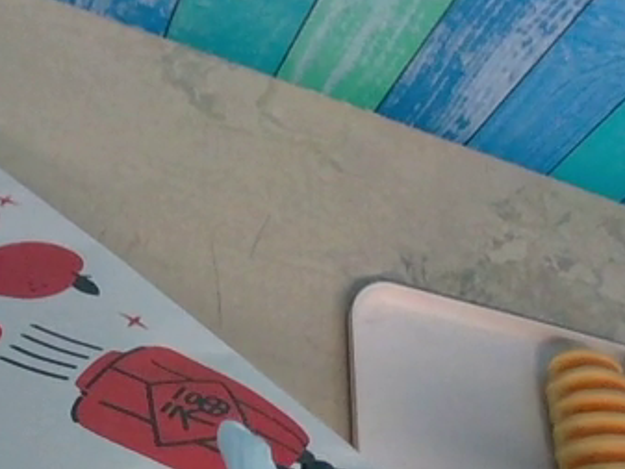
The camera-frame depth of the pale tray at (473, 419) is 19 in.
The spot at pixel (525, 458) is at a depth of 19 in.
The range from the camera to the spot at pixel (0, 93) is 18 in.
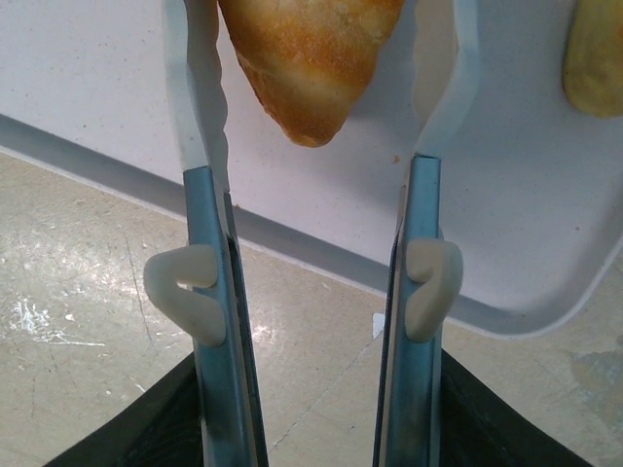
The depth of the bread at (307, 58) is 4 in.
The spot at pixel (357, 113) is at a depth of 6 in.
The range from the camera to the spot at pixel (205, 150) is 3 in.
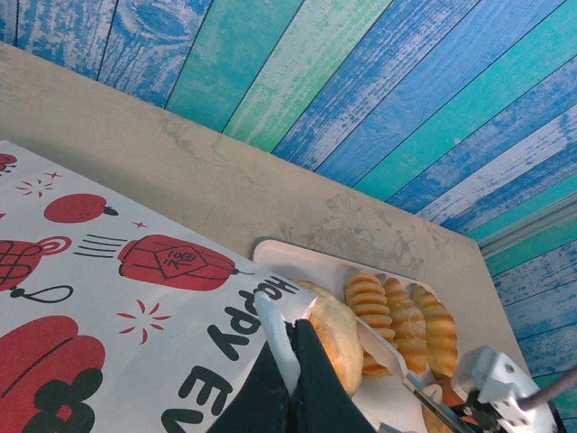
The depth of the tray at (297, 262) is 20 in.
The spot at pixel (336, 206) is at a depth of 25 in.
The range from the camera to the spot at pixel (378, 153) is 25 in.
